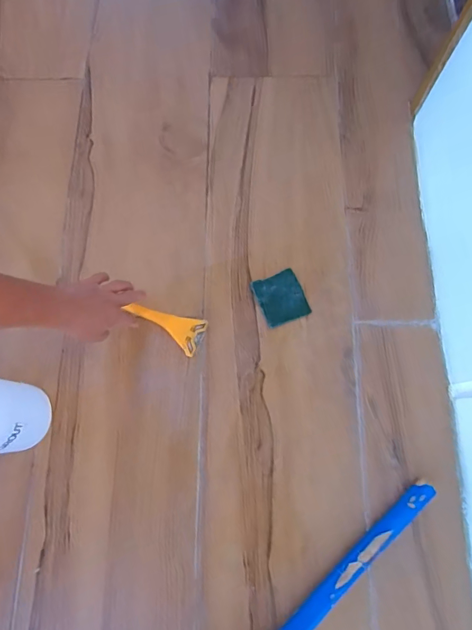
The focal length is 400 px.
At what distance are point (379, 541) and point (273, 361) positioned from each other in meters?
0.279

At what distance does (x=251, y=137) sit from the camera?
73.9cm

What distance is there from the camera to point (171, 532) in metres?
0.561

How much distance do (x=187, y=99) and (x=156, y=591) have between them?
0.809 metres

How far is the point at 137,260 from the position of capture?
0.640 m

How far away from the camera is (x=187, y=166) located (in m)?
0.721

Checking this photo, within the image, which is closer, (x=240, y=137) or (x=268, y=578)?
(x=268, y=578)

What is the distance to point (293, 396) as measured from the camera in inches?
24.13

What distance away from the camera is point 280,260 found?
665 millimetres

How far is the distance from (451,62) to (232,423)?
74.7 cm

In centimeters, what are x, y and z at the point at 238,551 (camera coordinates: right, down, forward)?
(0.4, 33.0, 56.1)

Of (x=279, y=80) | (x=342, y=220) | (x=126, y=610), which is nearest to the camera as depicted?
(x=126, y=610)

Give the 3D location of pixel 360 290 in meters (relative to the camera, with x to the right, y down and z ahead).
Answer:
(0.204, -0.040, 0.661)

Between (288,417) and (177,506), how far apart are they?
0.202 m

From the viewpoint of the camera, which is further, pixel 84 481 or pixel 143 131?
pixel 143 131

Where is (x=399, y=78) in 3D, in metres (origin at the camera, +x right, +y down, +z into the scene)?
(0.312, -0.452, 0.769)

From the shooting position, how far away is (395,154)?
2.393 feet

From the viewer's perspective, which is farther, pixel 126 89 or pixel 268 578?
pixel 126 89

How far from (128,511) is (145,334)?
254 mm

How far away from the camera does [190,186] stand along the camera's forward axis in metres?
0.705

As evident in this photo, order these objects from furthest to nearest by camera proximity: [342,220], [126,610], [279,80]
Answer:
[279,80] > [342,220] > [126,610]

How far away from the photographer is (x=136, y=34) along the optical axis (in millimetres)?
815

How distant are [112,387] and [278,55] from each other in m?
0.688
